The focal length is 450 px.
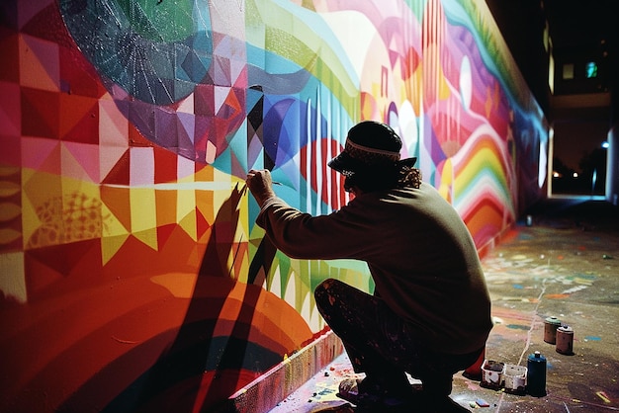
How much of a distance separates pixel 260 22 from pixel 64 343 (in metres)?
1.79

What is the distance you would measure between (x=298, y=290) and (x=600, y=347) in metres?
2.49

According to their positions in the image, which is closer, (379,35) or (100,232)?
(100,232)

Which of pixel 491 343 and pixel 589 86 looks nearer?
pixel 491 343

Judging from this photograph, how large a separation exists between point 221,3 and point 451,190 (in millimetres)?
4759

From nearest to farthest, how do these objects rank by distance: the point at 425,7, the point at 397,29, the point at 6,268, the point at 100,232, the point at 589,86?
the point at 6,268
the point at 100,232
the point at 397,29
the point at 425,7
the point at 589,86

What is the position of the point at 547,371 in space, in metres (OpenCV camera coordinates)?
(1.63, 1.14, 3.10)

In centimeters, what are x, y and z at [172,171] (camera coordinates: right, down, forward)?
(-58, -15, 193)

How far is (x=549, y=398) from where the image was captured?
268cm

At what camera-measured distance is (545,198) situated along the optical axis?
74.8 feet

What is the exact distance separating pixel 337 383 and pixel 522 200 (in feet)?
41.4

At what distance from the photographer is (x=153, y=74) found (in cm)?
182

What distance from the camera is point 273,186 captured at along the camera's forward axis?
2.60 meters

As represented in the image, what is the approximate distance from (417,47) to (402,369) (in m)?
3.63

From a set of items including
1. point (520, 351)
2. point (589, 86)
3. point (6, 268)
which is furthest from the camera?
point (589, 86)

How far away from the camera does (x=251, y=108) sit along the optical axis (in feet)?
7.79

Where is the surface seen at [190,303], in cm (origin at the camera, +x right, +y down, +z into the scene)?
(-53, 44, 203)

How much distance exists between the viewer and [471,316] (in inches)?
84.5

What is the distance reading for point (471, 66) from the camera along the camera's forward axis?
7270mm

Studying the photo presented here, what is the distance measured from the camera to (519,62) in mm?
13398

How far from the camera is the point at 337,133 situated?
3279 millimetres

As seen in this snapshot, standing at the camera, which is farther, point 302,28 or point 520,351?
point 520,351

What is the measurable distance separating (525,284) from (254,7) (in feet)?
16.2
